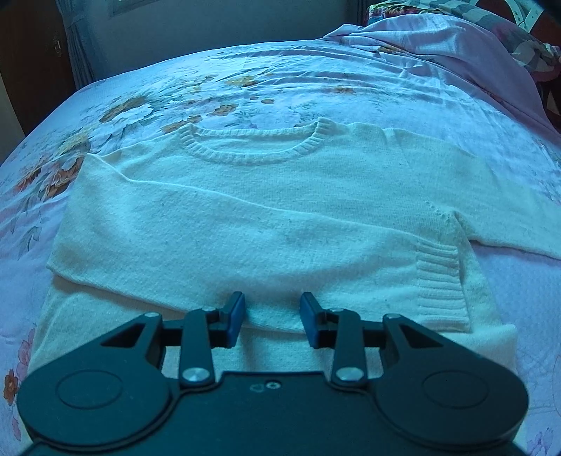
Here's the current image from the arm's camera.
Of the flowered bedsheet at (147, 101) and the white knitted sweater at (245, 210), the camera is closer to the white knitted sweater.
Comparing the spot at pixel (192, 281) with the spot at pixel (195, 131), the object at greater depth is the spot at pixel (195, 131).
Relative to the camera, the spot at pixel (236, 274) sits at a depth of 6.9in.
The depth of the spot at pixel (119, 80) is 29.5in.
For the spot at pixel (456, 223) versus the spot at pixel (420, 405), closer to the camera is the spot at pixel (420, 405).
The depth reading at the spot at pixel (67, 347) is 5.4in.
